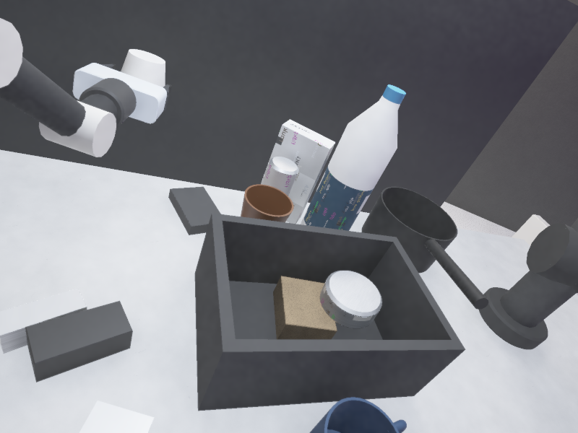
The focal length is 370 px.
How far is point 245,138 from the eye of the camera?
1058mm

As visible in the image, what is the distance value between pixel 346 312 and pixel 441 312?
4.92 inches

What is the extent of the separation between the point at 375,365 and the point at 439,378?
199 millimetres

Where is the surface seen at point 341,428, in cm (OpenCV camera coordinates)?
(6.2, 24.9, 43.1)

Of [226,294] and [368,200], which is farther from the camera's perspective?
[368,200]

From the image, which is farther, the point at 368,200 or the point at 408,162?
the point at 368,200

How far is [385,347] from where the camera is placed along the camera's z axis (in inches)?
16.01

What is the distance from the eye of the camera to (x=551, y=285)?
2.042ft

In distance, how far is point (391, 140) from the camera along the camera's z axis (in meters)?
0.56

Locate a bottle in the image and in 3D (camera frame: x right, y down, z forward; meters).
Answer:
[356,164], at (0.106, -0.081, 0.575)

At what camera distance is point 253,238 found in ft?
1.68

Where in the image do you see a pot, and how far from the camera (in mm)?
(417, 243), 692 mm

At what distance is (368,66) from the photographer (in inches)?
38.89

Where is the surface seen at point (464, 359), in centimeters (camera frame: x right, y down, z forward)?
(28.9, 23.5, 60.5)

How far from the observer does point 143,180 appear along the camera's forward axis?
0.68m

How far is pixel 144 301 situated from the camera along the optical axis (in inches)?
19.15

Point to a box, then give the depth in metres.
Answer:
(300, 311), 0.508 metres

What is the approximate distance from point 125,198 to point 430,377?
543 millimetres

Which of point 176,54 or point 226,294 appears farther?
point 176,54

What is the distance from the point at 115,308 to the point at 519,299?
26.20 inches
